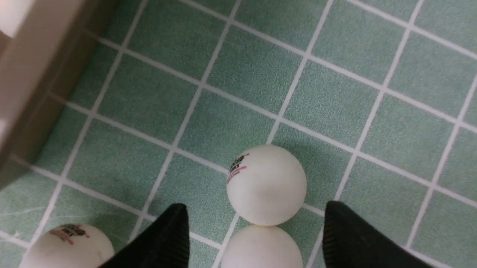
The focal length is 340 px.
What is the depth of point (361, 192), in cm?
19.0
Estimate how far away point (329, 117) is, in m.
0.19
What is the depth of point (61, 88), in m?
0.16
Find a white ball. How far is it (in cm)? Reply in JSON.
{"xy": [265, 178], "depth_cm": 15.6}
